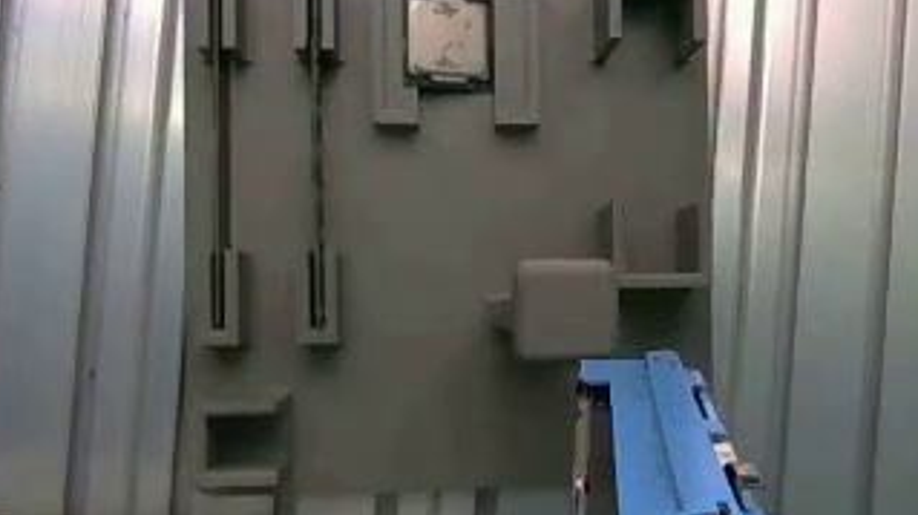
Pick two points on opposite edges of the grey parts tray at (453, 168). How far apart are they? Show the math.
Physical size ≈ 20.0 cm
Edge pixels: (188, 235), (708, 241)
Size in the image = √((708 - 188)² + (241 - 235)²) = 520 px
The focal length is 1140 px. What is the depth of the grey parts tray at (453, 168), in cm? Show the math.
Distance = focal length × physical size / size in the image = 1140 × 20.0 / 520 = 43.8 cm
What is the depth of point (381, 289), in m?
0.45
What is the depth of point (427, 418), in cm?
45.1
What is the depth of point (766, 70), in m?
0.48
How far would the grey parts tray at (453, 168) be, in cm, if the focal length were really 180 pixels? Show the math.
Distance = focal length × physical size / size in the image = 180 × 20.0 / 520 = 6.9 cm
